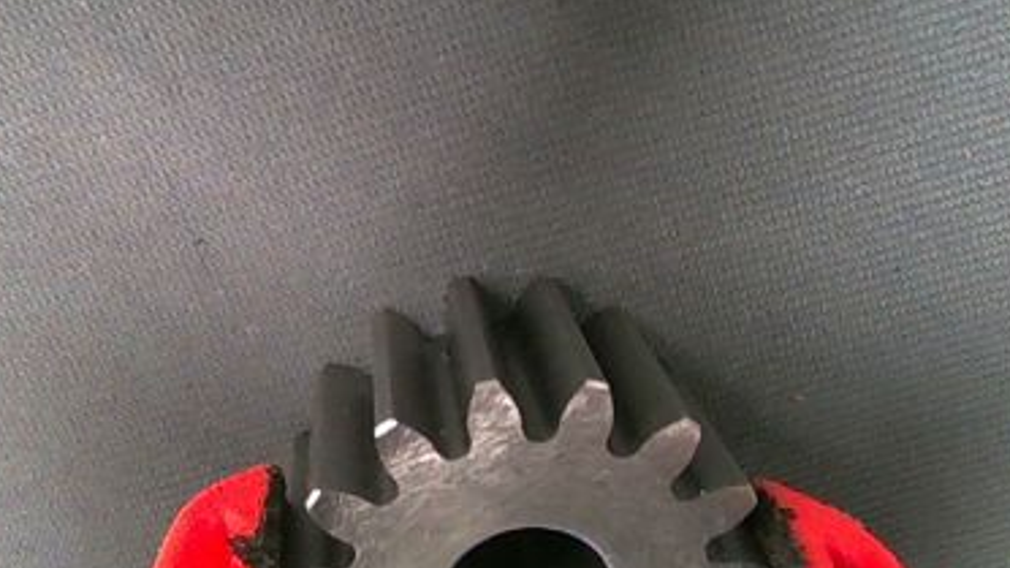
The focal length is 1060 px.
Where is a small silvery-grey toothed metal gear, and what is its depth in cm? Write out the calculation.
Pixel: (519, 490)
Opposite edges: (300, 536), (737, 536)
Apparent size = 737 - 300 = 437 px
Physical size: about 3.7 cm
Depth = focal length * physical size / apparent size = 1060 * 3.7 / 437 = 9.0 cm
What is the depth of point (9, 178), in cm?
9.8
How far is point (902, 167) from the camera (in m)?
0.103
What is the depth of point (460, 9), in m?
0.096
